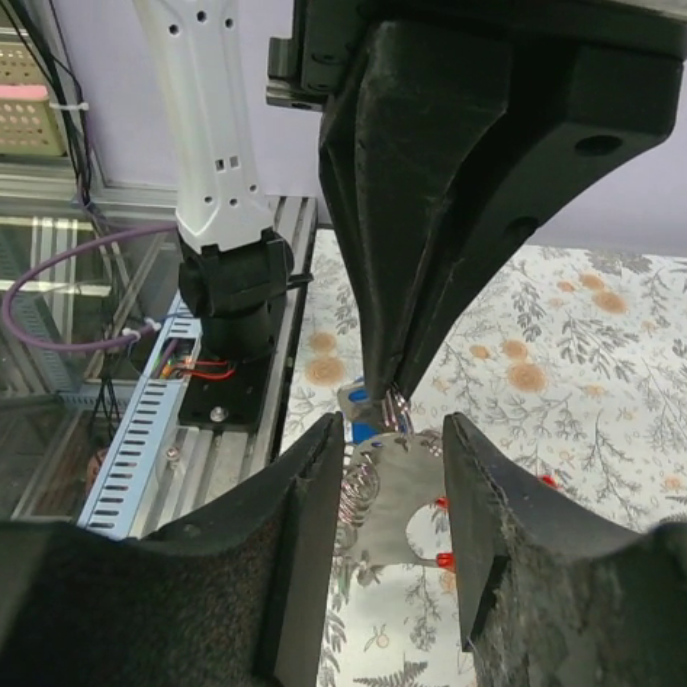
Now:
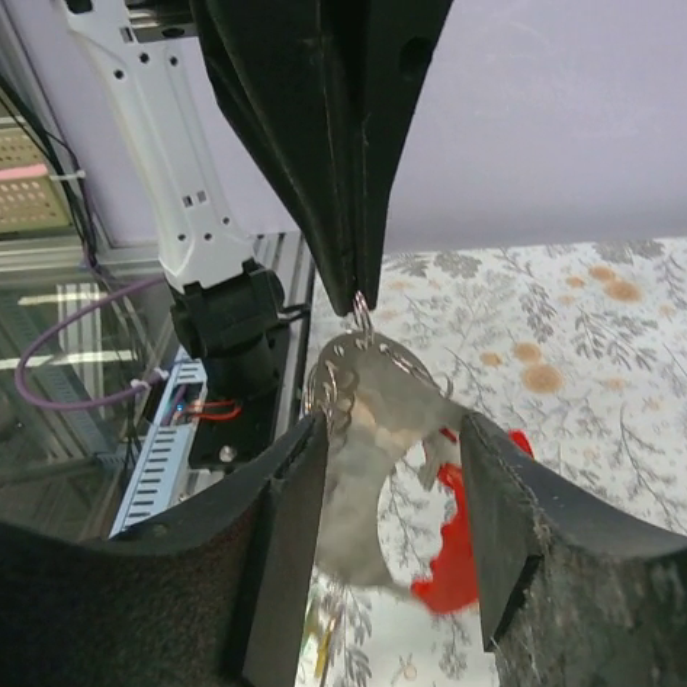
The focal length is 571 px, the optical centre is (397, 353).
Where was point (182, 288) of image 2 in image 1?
[199, 248]
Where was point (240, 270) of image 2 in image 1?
[258, 238]
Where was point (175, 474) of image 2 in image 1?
[163, 428]
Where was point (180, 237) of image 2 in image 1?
[207, 199]
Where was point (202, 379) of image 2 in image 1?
[195, 336]
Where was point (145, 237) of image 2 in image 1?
[143, 181]
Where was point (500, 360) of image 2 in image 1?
[488, 354]
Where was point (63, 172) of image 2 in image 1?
[65, 101]
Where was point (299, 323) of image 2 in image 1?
[296, 291]
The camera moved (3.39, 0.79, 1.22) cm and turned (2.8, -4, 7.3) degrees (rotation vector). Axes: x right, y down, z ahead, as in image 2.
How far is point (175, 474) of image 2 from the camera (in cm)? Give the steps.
Match in image 1: (163, 428)
Lens distortion: small
Corrected for the turn = (163, 428) rotated by (-2.8, 4, -7.3) degrees = (219, 481)
Parallax in x = 219 - 175 = 44 px
Pixels from centre = 219 - 397 = -178 px
Depth = (focal length * move right - pixels from centre * move ahead) / parallax = (571 * 3.39 - (-178) * 1.22) / 44 = (1935.69 - (-217.16)) / 44 = 2152.85 / 44 = 48.9 cm
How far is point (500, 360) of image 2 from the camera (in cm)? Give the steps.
Match in image 1: (488, 354)
Lens distortion: small
Corrected for the turn = (488, 354) rotated by (-2.8, 4, -7.3) degrees = (531, 368)
Parallax in x = 531 - 500 = 31 px
Pixels from centre = 531 - 397 = 134 px
Depth = (focal length * move right - pixels from centre * move ahead) / parallax = (571 * 3.39 - 134 * 1.22) / 31 = (1935.69 - 163.48) / 31 = 1772.21 / 31 = 57.2 cm
